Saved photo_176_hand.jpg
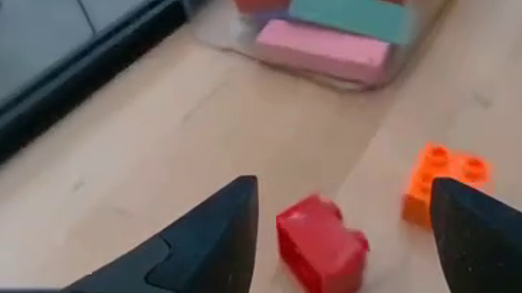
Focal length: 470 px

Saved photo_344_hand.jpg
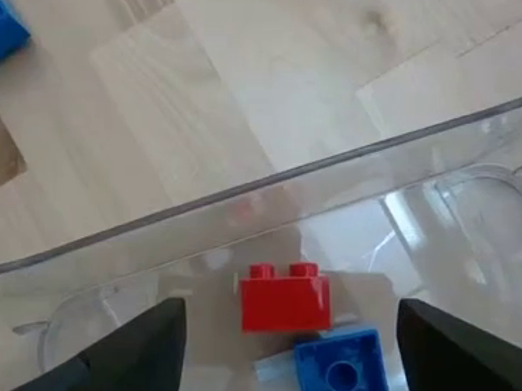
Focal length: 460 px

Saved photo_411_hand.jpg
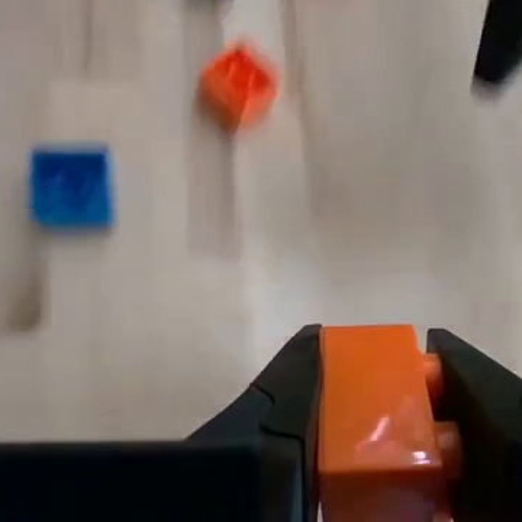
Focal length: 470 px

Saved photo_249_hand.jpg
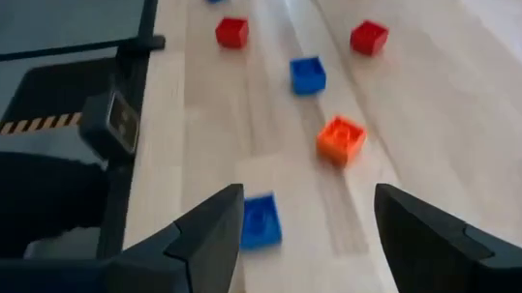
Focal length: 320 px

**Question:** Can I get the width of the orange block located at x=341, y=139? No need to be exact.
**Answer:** 4 centimeters or so.

